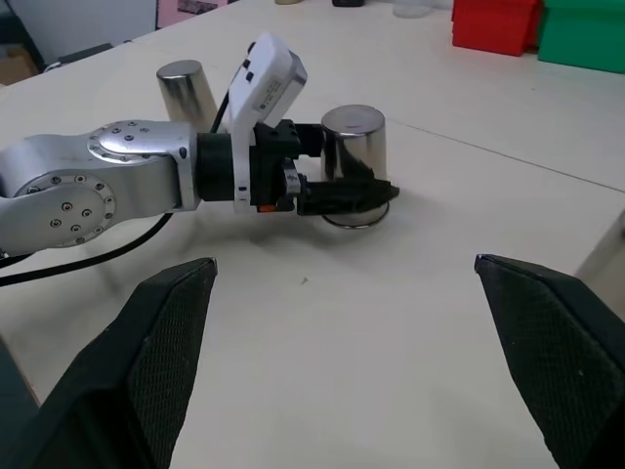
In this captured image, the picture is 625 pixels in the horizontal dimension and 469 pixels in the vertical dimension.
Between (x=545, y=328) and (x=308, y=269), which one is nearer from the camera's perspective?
(x=545, y=328)

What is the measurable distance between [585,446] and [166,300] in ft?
0.249

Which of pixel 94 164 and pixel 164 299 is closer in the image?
pixel 164 299

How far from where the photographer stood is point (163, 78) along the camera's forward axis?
1.240ft

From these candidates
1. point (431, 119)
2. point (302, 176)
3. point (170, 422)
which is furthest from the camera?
point (431, 119)

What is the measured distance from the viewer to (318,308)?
0.839ft

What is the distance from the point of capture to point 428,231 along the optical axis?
29.9cm

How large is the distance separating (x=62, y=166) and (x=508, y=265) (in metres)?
0.229

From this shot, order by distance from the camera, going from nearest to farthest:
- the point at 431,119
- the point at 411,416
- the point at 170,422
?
the point at 170,422 < the point at 411,416 < the point at 431,119

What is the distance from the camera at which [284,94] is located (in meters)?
0.235

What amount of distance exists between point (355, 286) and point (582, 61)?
44.7 centimetres

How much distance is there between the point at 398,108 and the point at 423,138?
0.228ft

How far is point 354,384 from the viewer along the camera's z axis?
21.3 cm

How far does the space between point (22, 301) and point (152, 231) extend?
106mm

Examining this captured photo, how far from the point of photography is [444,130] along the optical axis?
15.80 inches

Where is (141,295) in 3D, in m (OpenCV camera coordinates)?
(-0.032, 0.012, 0.074)

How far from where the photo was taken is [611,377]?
58 mm

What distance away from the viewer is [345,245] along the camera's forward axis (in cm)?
29.5

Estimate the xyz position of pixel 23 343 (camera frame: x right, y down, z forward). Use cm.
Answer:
(-19.3, 7.5, 26.0)

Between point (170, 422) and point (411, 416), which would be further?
point (411, 416)

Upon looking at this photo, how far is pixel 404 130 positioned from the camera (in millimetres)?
407

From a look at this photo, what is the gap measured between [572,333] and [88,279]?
0.310m

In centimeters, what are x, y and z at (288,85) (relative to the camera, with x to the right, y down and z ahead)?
(-1.1, -8.9, 23.0)
